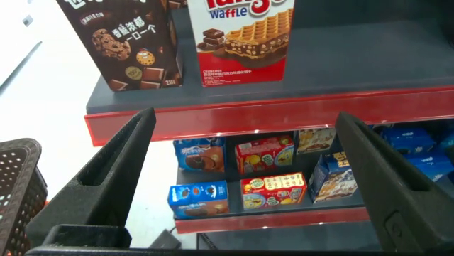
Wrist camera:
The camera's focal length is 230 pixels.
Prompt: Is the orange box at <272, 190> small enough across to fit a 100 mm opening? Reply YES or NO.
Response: YES.

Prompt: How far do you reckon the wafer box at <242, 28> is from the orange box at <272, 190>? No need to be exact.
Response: Approximately 390 mm.

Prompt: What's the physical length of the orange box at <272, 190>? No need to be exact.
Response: Approximately 147 mm.

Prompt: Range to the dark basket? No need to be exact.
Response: Approximately 284 mm.

